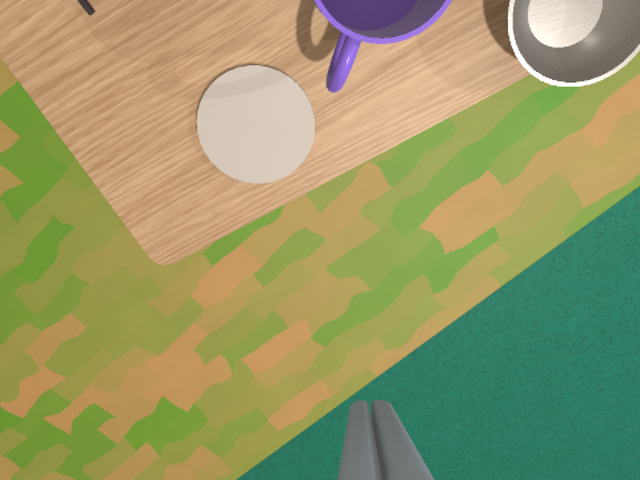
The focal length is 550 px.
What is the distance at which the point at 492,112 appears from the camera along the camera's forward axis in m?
0.421

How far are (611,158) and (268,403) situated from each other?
14.30 inches

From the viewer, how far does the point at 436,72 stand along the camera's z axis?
1.337 ft

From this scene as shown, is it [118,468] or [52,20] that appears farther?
[118,468]

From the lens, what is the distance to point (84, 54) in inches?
15.61

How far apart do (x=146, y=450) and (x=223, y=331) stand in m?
0.163

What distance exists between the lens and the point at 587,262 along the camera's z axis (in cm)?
118.5

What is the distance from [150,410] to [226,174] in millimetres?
252

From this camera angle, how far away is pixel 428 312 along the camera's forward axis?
48.9cm

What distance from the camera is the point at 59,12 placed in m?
0.385

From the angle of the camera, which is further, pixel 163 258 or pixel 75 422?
pixel 75 422

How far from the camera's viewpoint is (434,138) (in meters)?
0.427

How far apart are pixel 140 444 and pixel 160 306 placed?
0.162 metres

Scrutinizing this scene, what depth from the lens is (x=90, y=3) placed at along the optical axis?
0.383 metres

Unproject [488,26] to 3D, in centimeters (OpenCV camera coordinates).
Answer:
(11.9, -15.2, 39.5)

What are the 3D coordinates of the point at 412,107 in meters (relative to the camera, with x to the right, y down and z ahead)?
(0.069, -0.099, 0.417)

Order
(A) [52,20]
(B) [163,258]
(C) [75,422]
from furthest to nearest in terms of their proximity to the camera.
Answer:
1. (C) [75,422]
2. (B) [163,258]
3. (A) [52,20]
